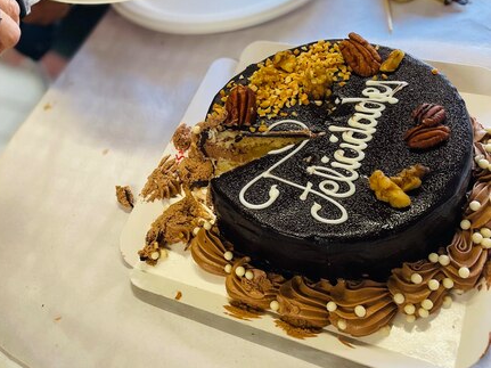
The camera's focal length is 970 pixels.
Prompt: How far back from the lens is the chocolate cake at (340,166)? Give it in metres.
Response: The depth is 0.551 m.

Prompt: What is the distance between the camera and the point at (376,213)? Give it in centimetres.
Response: 53.1 cm, roughly.

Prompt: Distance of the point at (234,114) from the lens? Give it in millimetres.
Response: Somewhere near 579 mm.

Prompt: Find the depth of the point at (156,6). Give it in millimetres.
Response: It's about 731 mm away.

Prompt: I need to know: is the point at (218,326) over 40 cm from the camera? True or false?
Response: True

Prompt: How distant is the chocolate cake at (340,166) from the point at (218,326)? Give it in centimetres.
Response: That's roughly 11.5 cm.

